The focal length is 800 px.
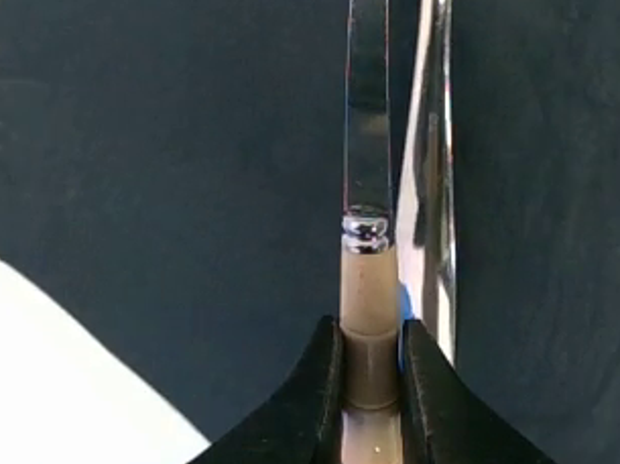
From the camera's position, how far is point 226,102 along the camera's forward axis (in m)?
0.175

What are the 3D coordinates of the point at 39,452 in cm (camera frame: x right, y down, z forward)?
(-7.9, 6.5, 24.1)

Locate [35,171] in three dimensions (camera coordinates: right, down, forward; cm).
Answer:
(-6.6, -1.4, 20.1)

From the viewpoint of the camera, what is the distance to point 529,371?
171 mm

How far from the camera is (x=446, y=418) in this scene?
9.7cm

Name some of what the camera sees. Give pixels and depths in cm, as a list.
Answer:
- spoon (364, 55): 12.5 cm
- fork (436, 157): 15.9 cm

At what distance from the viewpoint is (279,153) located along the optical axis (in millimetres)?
175

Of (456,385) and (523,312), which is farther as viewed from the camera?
(523,312)

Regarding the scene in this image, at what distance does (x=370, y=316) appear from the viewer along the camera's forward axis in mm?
132

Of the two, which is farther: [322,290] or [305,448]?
[322,290]

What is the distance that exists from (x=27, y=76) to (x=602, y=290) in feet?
0.453

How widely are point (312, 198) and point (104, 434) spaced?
3.96 inches

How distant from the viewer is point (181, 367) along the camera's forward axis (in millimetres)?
208

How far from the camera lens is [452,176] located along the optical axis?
0.161 meters

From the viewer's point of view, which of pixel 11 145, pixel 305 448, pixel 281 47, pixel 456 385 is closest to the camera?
pixel 305 448

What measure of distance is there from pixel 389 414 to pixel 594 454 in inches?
2.56

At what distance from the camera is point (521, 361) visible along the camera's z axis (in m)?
0.171

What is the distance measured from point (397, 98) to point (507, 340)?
0.058 metres
